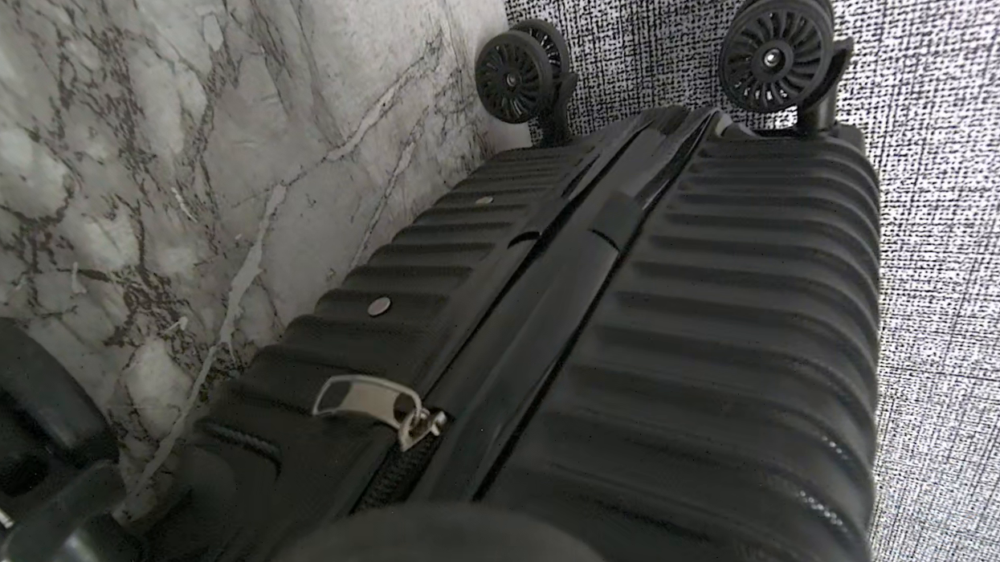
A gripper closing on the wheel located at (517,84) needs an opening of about 5 cm.
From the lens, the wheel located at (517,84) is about 32 cm away.
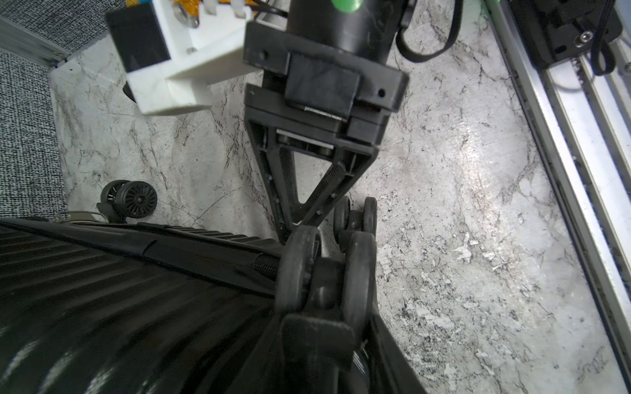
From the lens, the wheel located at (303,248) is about 9 cm away.
